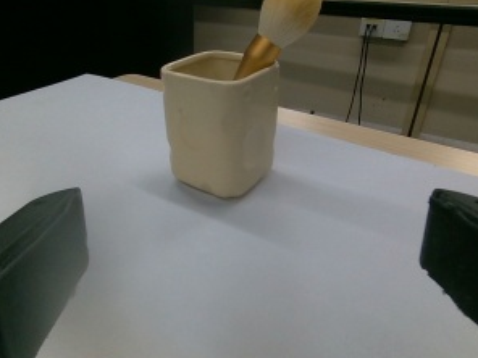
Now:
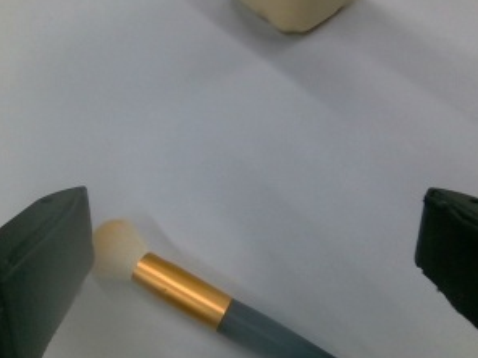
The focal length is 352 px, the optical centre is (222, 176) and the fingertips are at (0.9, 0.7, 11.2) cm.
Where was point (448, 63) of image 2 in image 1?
[347, 201]
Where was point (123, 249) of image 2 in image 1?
out of view
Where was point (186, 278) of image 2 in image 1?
out of view
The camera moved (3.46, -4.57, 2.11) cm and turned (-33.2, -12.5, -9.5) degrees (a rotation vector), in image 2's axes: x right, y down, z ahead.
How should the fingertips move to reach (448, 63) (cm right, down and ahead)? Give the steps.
Match in image 1: (347, 201)
Lens distortion: small
Corrected for the turn = (347, 201) rotated by (33.2, 12.5, 9.5) degrees = (480, 5)
Shift in y = 5 - 63 = -58 px
Pixels from centre = 5 - 176 = -171 px
Depth = (focal length * move down - pixels from centre * move ahead) / shift = (352 * (-4.57) - (-171) * 2.11) / (-58) = (-1608.64 - (-360.81)) / (-58) = -1247.83 / (-58) = 21.5 cm
Right of the camera = (x - centre x) * depth / focal length = (448 - 222) * 21.5 / 352 = 13.8 cm
Down from the camera = (y - centre y) * depth / focal length = (63 - 176) * 21.5 / 352 = -6.9 cm
From the fingertips = (right, down, depth) - fingertips = (13.8, -6.9, 21.5) - (0.9, 0.7, 11.2) = (12.9, -7.6, 10.3) cm
Is that point where the fingertips would close? no
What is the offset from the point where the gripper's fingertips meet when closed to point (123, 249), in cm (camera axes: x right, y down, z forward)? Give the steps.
Match in image 1: out of view, so can't triangulate
Estimated depth ~ 16.3 cm
Right of the camera = (x - centre x) * depth / focal length = (123 - 222) * 16.3 / 352 = -4.6 cm
Down from the camera = (y - centre y) * depth / focal length = (249 - 176) * 16.3 / 352 = 3.4 cm
From the fingertips = (right, down, depth) - fingertips = (-4.6, 3.4, 16.3) - (0.9, 0.7, 11.2) = (-5.5, 2.7, 5.1) cm
Is that point where the fingertips would close? no
